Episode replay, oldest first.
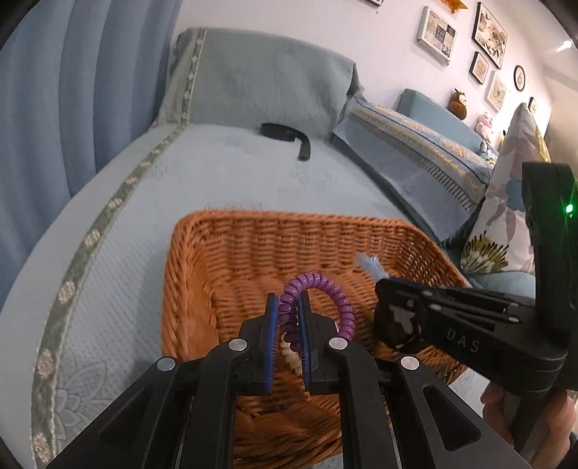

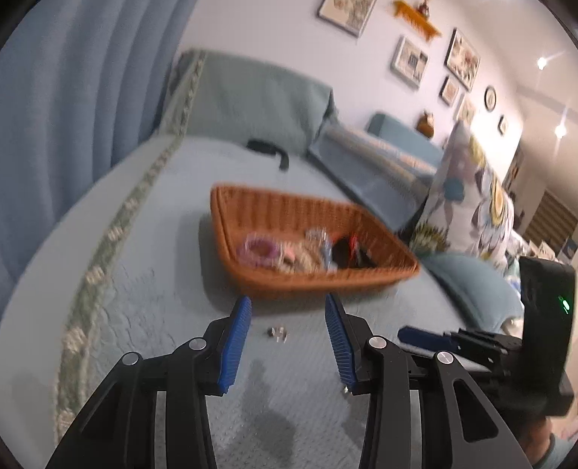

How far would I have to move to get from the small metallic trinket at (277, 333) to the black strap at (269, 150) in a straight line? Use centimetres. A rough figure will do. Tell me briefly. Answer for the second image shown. About 89 centimeters, straight-line.
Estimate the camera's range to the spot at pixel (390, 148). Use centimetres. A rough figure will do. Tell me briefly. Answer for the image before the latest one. About 64 centimeters.
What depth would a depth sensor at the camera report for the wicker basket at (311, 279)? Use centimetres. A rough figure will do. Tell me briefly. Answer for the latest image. Roughly 21 centimeters from the viewpoint.
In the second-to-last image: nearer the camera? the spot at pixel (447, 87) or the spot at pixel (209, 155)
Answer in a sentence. The spot at pixel (209, 155) is nearer.
